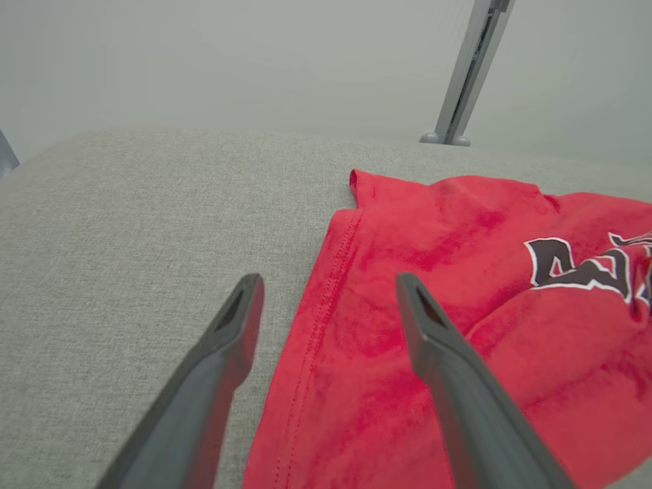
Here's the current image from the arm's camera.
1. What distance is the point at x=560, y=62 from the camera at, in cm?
59.2
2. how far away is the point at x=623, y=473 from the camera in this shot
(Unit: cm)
14.2
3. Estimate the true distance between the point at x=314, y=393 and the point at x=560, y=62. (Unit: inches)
29.5
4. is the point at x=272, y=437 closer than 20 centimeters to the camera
Yes
